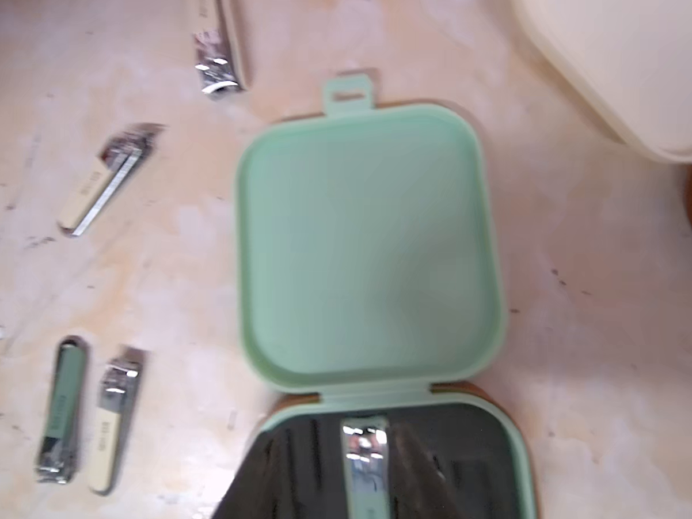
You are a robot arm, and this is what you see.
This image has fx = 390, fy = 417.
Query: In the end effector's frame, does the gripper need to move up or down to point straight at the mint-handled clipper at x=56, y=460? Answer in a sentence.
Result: It's down.
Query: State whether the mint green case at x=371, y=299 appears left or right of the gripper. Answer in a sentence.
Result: The answer is right.
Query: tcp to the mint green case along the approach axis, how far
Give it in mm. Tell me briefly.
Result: 82 millimetres in the pointing direction.
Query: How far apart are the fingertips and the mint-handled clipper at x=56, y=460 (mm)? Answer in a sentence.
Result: It measures 152 millimetres.
